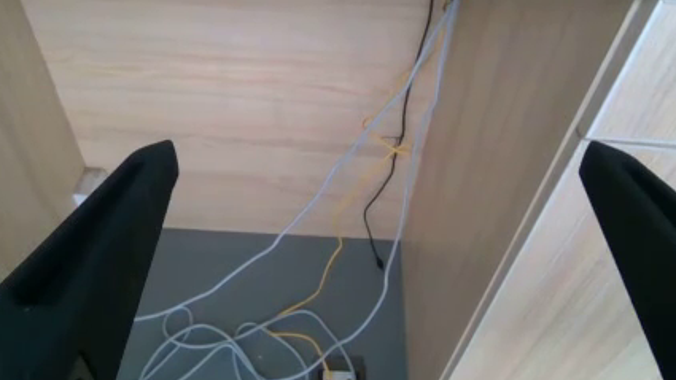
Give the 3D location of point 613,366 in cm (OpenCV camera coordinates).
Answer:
(40.3, 25.9, 79.2)

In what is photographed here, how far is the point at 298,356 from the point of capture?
1.19 metres

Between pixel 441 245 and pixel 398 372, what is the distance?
39.4 cm

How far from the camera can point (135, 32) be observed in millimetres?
977

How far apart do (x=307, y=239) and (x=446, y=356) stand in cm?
58.9

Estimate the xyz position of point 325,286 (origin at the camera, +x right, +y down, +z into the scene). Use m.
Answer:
(-0.031, 0.232, 1.290)

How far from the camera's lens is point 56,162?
109.6cm

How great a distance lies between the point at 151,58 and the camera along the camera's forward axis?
1.02 m

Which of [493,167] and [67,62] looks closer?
[493,167]

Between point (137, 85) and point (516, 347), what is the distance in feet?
2.73

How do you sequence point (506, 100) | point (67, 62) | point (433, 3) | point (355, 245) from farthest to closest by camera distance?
point (355, 245) → point (67, 62) → point (433, 3) → point (506, 100)

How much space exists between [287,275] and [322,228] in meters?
0.15

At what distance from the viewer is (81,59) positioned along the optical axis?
1024 millimetres

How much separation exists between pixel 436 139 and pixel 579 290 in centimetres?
43.6

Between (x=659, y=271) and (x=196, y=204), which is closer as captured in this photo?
(x=659, y=271)

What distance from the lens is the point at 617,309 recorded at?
66.4 centimetres

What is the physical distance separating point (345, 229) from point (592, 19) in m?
0.98

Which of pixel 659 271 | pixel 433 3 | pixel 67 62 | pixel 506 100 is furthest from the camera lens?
pixel 67 62

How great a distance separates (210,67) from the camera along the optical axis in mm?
1029

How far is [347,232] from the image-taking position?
4.506 feet

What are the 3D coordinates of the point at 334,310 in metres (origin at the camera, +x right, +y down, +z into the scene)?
(-0.008, 0.281, 1.256)

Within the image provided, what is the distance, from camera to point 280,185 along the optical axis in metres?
1.26

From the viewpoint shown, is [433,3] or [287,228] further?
[287,228]
